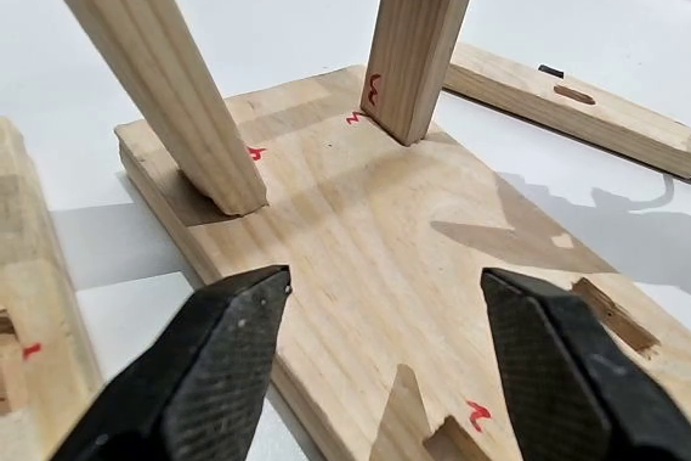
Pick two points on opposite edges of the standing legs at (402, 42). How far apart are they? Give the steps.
Actual size ≈ 3.7 cm
Opposite edges: (374, 34), (450, 57)
Size in pixels = √((450 − 374)² + (57 − 34)²) = 79 px
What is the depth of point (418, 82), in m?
0.166
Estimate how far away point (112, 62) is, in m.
0.094
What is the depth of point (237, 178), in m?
0.130
